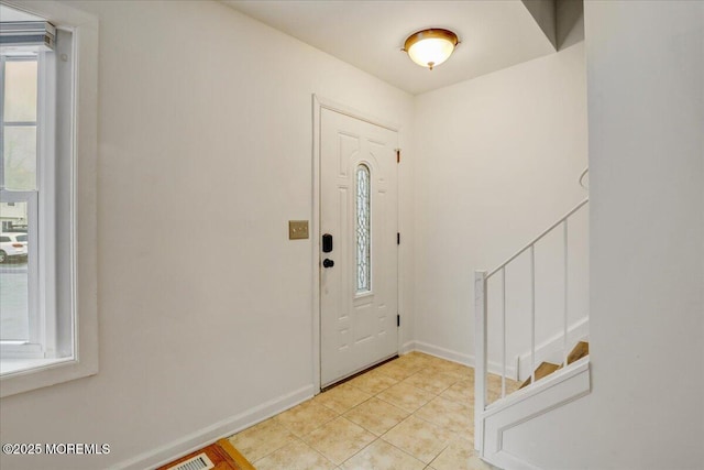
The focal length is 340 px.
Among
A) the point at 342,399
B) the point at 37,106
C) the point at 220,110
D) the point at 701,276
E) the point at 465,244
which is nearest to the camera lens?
the point at 701,276

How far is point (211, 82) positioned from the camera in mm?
1930

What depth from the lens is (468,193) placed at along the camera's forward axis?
2990mm

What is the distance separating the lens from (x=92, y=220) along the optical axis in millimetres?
1525

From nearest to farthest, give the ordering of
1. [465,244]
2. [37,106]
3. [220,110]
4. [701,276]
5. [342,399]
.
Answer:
[701,276], [37,106], [220,110], [342,399], [465,244]

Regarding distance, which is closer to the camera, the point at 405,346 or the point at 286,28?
the point at 286,28

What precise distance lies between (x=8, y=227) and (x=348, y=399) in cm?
213

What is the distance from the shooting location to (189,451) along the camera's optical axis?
5.95ft

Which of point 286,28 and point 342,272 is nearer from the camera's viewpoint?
point 286,28

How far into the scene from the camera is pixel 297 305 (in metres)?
2.36

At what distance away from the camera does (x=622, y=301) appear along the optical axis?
4.59 ft

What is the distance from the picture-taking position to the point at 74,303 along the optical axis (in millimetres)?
1487

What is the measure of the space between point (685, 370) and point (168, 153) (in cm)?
247

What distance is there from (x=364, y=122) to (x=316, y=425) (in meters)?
2.27

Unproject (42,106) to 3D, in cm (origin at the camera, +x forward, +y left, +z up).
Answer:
(149, 137, 57)

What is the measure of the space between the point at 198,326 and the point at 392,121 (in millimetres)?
2312

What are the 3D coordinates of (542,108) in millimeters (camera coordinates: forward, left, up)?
(2570, -1452, 962)

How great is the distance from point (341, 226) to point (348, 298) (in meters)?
0.59

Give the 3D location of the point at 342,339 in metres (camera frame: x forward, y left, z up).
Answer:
(2.68, 0.07, -0.83)

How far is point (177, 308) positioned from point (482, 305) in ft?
5.29

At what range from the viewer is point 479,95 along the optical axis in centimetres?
291

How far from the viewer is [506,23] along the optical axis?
7.09ft
